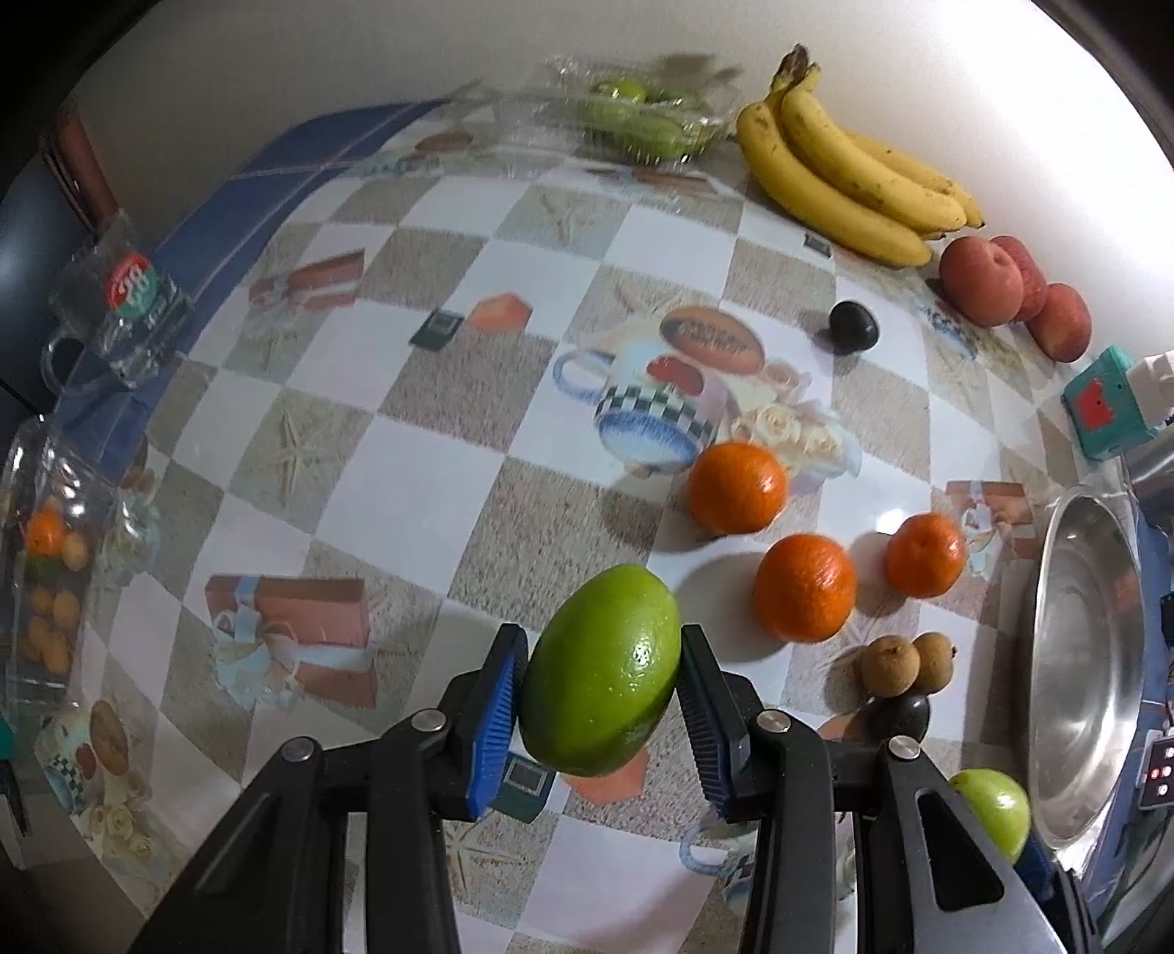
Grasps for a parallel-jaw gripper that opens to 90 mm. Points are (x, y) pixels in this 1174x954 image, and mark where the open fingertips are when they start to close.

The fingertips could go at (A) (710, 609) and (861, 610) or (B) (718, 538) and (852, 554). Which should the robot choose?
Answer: A

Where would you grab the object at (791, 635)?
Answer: [[698, 596], [868, 586]]

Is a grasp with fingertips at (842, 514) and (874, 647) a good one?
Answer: No

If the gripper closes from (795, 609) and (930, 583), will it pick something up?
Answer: No

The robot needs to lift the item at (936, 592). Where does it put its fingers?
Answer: [[892, 502], [925, 623]]

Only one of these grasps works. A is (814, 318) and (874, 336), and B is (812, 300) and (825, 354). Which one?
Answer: A

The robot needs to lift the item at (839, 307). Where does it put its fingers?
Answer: [[830, 292], [853, 385]]

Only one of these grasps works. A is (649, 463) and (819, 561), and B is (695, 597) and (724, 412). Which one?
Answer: B

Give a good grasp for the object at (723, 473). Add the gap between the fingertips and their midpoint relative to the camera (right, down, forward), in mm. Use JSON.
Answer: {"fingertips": [[650, 537], [790, 465]], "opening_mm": 69, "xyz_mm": [51, -7, 170]}

